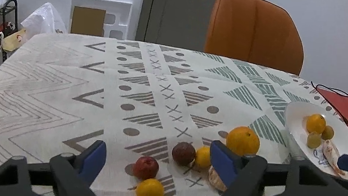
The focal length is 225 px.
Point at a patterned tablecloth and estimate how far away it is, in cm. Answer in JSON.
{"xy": [40, 98], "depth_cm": 26.5}
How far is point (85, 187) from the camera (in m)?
0.071
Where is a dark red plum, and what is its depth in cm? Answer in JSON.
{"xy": [146, 166], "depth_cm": 20.3}
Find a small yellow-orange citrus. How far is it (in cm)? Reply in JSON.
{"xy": [150, 191], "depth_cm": 17.9}
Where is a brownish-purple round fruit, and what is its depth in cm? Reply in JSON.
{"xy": [184, 154], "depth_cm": 22.6}
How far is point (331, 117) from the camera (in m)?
0.338
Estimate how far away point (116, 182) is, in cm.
19.9
